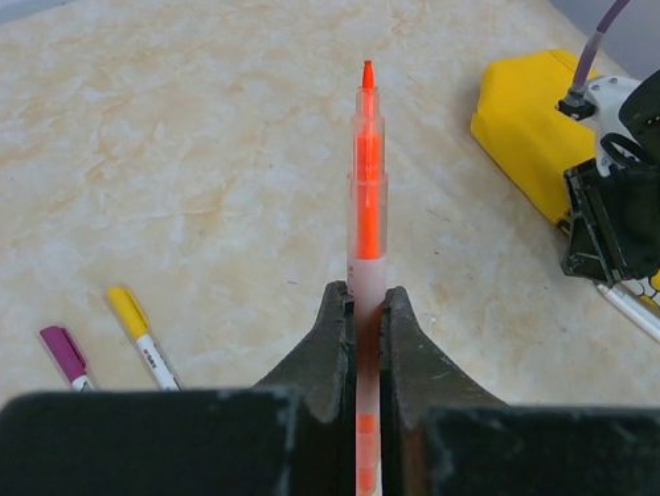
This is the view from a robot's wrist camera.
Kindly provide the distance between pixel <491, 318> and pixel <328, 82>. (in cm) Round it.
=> 28 centimeters
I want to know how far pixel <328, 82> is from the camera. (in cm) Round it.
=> 51 centimeters
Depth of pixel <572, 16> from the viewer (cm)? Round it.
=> 65 centimeters
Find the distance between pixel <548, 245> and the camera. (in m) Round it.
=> 0.48 meters
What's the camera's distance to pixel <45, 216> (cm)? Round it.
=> 40 centimeters
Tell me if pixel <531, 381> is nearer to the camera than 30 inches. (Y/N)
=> Y
